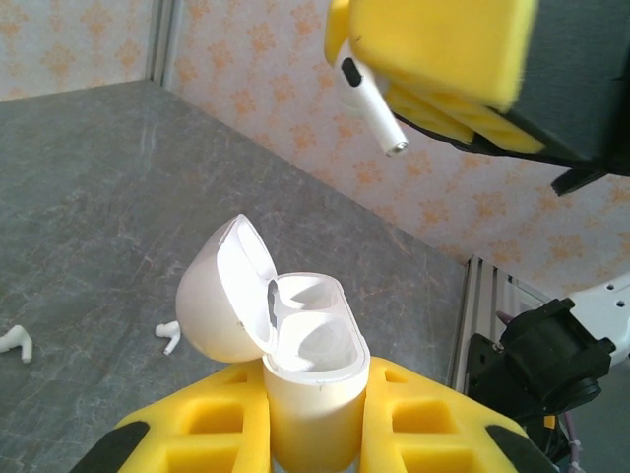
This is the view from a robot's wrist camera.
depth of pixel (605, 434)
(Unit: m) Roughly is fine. 0.49
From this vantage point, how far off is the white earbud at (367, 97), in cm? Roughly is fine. 9
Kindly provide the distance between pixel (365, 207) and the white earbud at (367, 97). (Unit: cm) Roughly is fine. 67
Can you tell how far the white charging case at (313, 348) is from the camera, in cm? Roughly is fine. 7
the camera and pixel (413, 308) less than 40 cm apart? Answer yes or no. no
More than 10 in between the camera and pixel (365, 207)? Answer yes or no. yes
